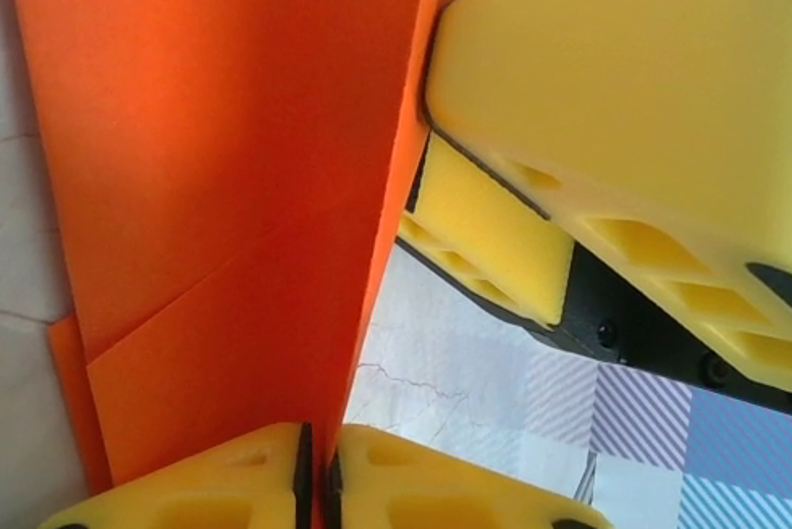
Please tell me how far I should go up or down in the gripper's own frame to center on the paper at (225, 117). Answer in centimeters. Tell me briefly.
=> You'd move 4.9 centimeters up.
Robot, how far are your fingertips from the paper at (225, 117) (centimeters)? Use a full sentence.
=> The distance from the fingertips to the paper at (225, 117) is 5.1 centimeters.
